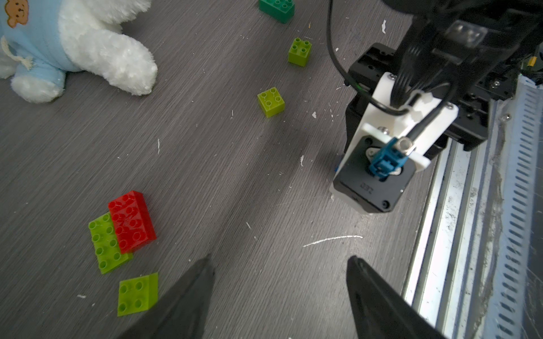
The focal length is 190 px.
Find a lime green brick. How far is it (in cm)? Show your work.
Pixel: (104, 249)
Opposite edges: (92, 220), (118, 266)
Size in the image = √((118 - 92)² + (266 - 220)²) = 53 px
True size ≈ 6.5 cm
Depth = focal length · true size / size in the image = 190 · 6.5 / 53 = 23.3 cm
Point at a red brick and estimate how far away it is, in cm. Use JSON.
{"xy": [132, 221], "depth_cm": 22.8}
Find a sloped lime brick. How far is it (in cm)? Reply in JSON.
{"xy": [138, 293], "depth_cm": 20.6}
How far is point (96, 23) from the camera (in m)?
0.28
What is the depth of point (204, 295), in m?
0.09
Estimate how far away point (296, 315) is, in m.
0.22
